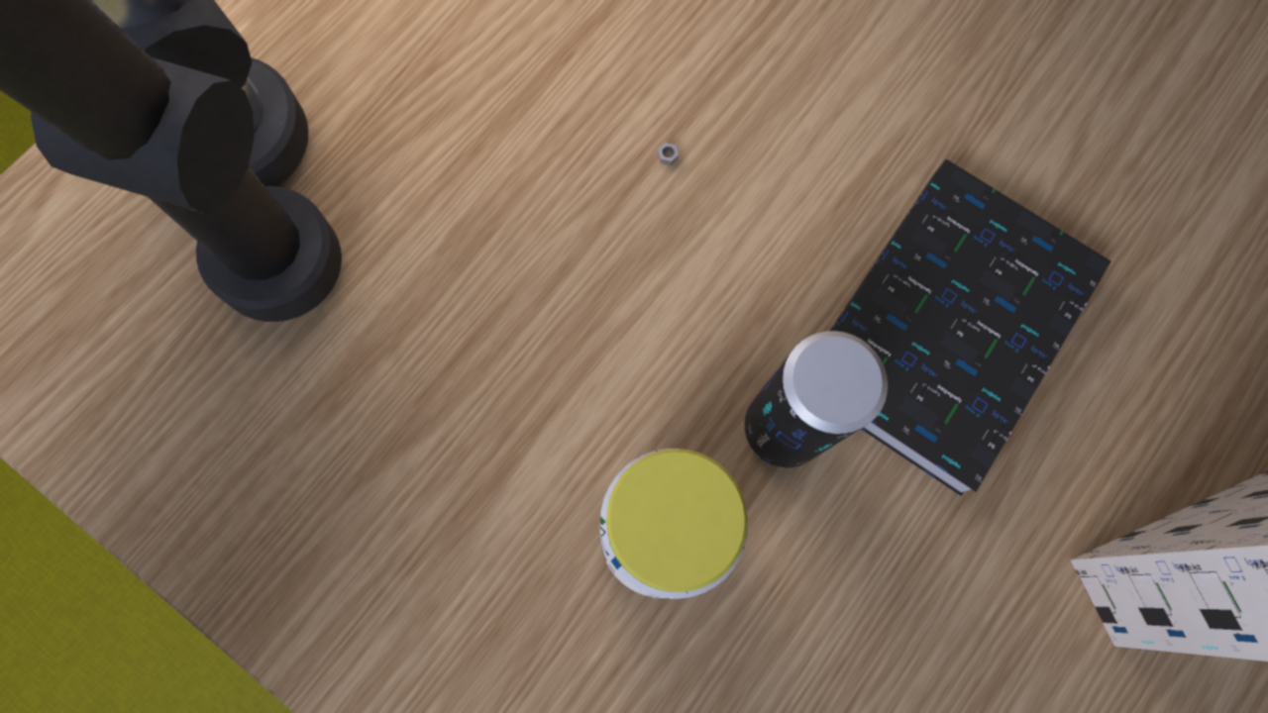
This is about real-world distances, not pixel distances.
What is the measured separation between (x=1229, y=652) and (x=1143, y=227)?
0.301 meters

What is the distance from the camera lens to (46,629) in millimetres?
1393

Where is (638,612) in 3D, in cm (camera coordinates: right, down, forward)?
(0.3, 15.6, 54.5)

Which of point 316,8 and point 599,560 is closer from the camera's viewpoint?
point 599,560

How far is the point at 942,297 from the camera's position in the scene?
1.902 feet

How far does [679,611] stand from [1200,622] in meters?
0.278

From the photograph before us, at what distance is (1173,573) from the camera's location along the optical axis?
1.537 feet

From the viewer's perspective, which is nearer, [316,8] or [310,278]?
[310,278]

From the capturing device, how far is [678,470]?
0.451 m

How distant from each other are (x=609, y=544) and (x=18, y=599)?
137.0 centimetres

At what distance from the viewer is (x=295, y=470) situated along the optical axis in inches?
22.01

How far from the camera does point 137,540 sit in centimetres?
54.5

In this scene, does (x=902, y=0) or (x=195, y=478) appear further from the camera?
(x=902, y=0)

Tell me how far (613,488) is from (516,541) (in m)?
0.130

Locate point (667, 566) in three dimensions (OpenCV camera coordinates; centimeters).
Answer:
(1.6, 10.3, 43.9)

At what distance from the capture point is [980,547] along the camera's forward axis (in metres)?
0.563

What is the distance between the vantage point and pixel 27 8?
30.1cm

